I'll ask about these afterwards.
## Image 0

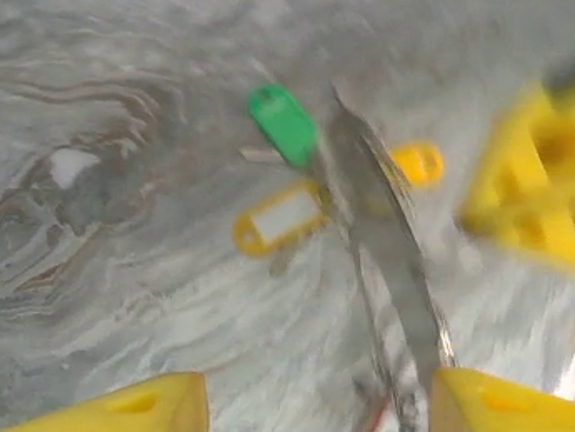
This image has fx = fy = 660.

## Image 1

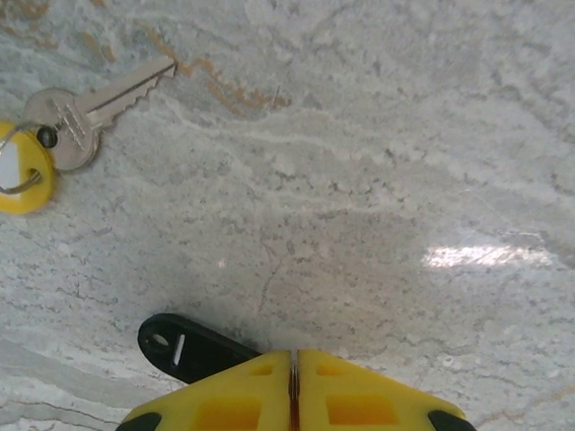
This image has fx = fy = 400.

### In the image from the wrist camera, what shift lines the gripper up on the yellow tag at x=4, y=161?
left 6.7 cm and up 4.5 cm

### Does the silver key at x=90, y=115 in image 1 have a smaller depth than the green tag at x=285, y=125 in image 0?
yes

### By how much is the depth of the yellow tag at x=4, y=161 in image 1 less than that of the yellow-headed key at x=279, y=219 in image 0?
21.6 cm

